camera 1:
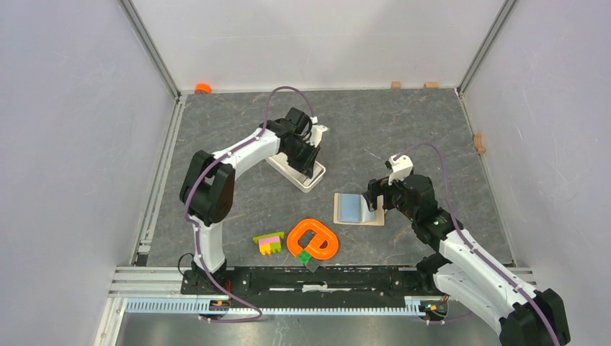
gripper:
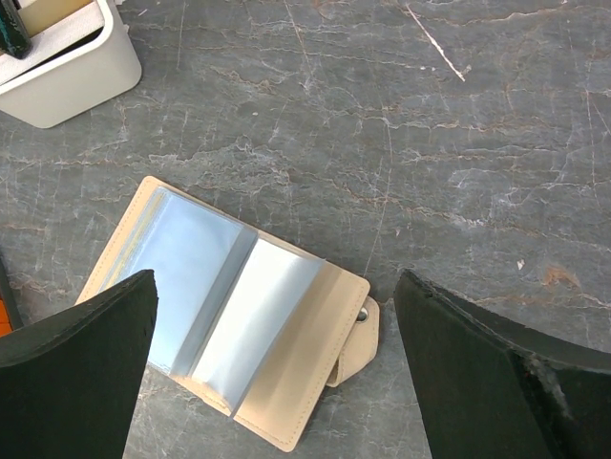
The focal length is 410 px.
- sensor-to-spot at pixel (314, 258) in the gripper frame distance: 23.9 centimetres
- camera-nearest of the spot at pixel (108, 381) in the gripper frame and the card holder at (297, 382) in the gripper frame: the spot at pixel (108, 381) in the gripper frame
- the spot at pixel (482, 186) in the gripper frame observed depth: 26.0 centimetres
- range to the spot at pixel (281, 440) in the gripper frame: 22.4 centimetres
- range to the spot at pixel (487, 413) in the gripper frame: 8.6 centimetres
